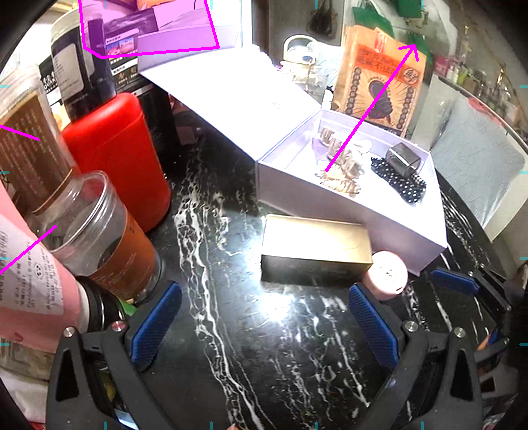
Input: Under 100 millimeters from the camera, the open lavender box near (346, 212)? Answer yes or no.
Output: No
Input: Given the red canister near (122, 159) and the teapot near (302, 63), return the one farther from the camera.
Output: teapot
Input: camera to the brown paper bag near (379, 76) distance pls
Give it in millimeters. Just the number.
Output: 234
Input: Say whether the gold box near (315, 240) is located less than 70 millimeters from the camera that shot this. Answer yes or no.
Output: No
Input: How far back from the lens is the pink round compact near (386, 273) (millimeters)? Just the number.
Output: 160
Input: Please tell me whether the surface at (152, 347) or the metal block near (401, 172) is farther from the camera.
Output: metal block near (401, 172)
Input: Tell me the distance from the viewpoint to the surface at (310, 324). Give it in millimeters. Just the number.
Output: 157
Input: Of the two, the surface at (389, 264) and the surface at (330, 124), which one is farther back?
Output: surface at (330, 124)
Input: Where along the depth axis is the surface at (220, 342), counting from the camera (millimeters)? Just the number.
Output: 147
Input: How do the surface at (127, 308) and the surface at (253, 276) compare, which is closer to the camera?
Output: surface at (127, 308)
